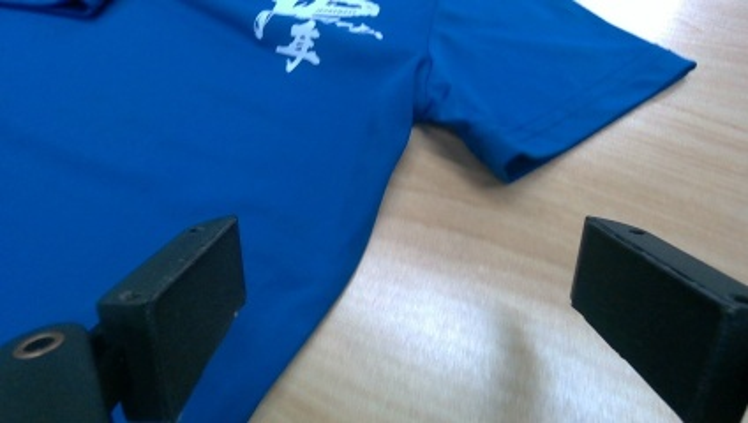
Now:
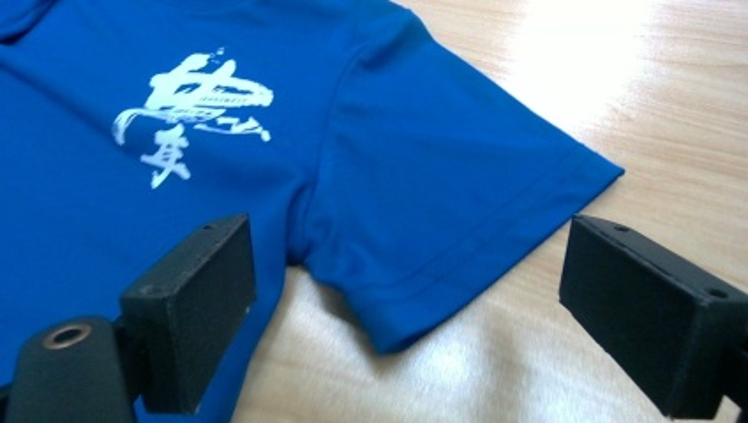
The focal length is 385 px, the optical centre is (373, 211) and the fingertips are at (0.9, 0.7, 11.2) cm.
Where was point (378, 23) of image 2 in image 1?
out of view
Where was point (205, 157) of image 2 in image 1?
[334, 46]
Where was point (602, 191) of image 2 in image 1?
[673, 81]
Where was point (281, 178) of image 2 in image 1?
[397, 63]
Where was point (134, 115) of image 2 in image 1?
[271, 14]
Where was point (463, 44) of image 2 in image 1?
out of view
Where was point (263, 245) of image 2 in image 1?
[391, 107]
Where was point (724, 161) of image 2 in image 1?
out of view
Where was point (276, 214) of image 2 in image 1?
[398, 85]
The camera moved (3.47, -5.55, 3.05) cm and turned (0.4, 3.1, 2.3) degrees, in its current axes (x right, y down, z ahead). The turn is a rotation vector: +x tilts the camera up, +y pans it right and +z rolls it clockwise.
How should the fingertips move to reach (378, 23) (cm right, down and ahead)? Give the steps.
Same point in image 1: out of view, so can't triangulate
Depth ≈ 19.9 cm
Right of the camera = (x - centre x) × depth / focal length = (378 - 373) × 19.9 / 385 = 0.3 cm
Down from the camera = (y - centre y) × depth / focal length = (23 - 211) × 19.9 / 385 = -9.7 cm
From the fingertips = (right, down, depth) - fingertips = (0.3, -9.7, 19.9) - (0.9, 0.7, 11.2) = (-0.6, -10.4, 8.7) cm
Would the fingertips close on that exact spot? no
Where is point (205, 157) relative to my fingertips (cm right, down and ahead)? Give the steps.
Same point in image 1: (334, 46)
Lens distortion: small
Corrected for the turn = (334, 46) rotated by (-0.4, -3.1, -2.3) degrees = (306, 50)
Parallax in y = 50 - 157 = -107 px
Pixels from centre = 50 - 211 = -161 px
Depth = (focal length × move down - pixels from centre × move ahead) / parallax = (385 × (-5.55) - (-161) × 3.05) / (-107) = (-2136.75 - (-491.05)) / (-107) = -1645.7 / (-107) = 15.4 cm
Right of the camera = (x - centre x) × depth / focal length = (205 - 373) × 15.4 / 385 = -6.7 cm
Down from the camera = (y - centre y) × depth / focal length = (157 - 211) × 15.4 / 385 = -2.2 cm
From the fingertips = (right, down, depth) - fingertips = (-6.7, -2.2, 15.4) - (0.9, 0.7, 11.2) = (-7.6, -2.9, 4.2) cm
Would the fingertips close on that exact spot? no
